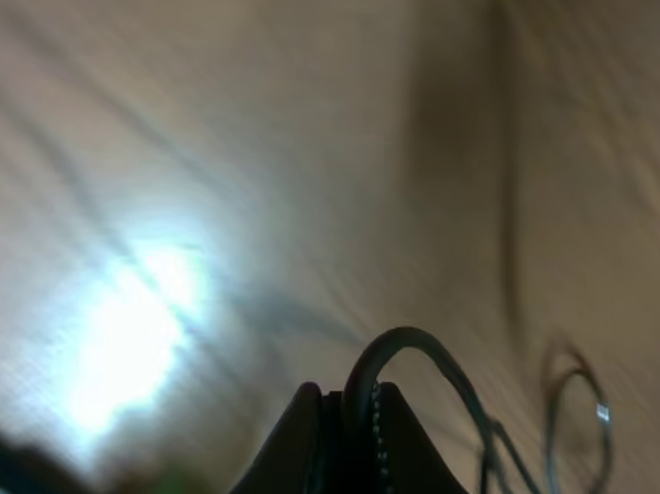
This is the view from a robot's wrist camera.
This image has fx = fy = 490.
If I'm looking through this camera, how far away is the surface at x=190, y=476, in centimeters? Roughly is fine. about 32 centimeters
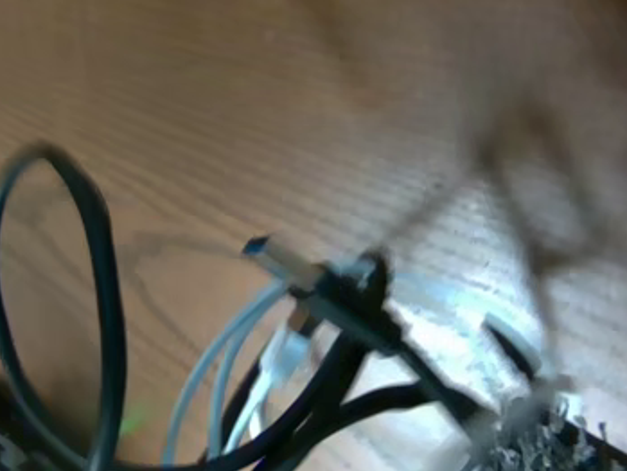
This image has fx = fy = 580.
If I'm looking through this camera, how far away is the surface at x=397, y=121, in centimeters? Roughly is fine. about 23 centimeters
